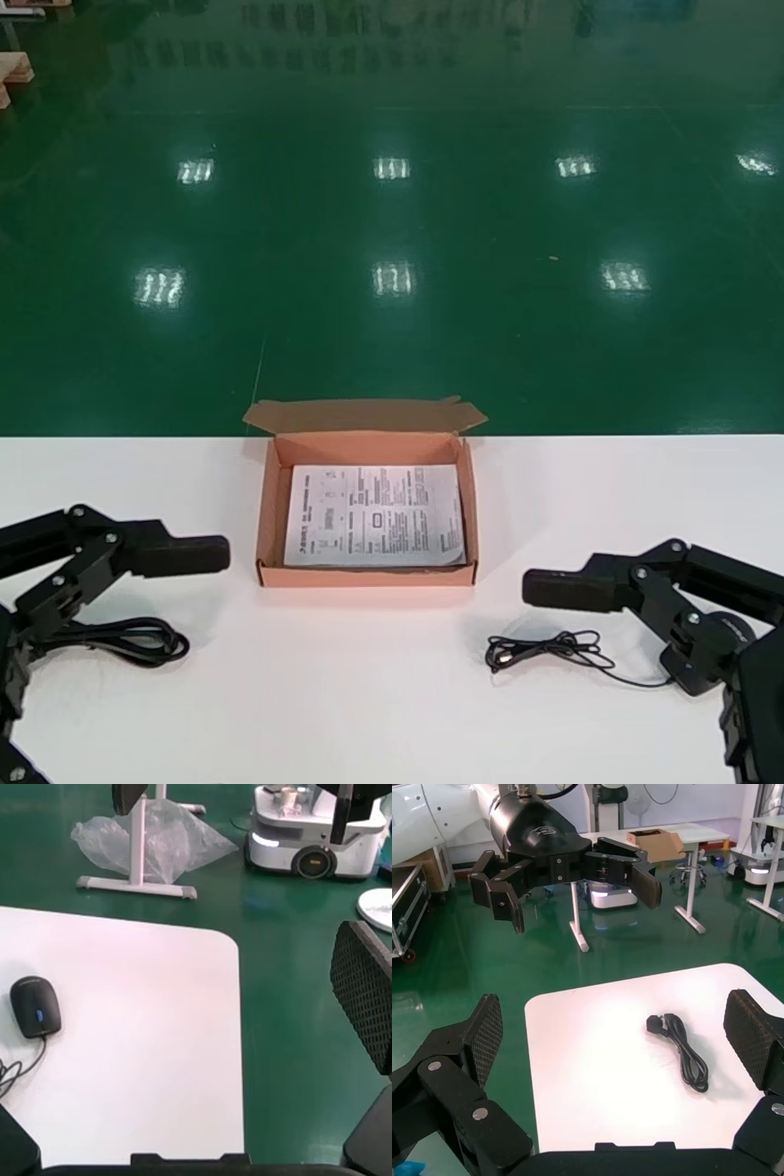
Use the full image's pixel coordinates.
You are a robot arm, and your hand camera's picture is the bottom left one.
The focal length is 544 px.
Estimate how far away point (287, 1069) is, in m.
1.176
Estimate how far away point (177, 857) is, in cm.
180.1
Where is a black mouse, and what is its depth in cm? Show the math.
Pixel: (35, 1004)
Endpoints: (14, 1012), (57, 1001)
Size in the image = √((57 − 14)² + (1012 − 1001)²) = 44 px
True size ≈ 5.2 cm
Distance = focal length × true size / size in the image = 544 × 5.2 / 44 = 64.3 cm
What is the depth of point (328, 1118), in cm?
107.7
